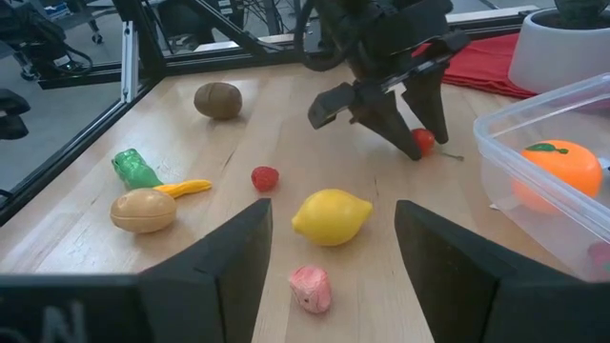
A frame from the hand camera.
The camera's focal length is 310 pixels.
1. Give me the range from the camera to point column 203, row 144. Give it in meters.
roughly 0.400 metres
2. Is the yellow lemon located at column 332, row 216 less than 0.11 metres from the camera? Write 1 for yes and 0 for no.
0
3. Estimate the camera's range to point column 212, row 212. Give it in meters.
roughly 0.299 metres
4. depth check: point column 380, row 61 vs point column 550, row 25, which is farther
point column 550, row 25
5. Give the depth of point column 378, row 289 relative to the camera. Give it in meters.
roughly 0.215 metres
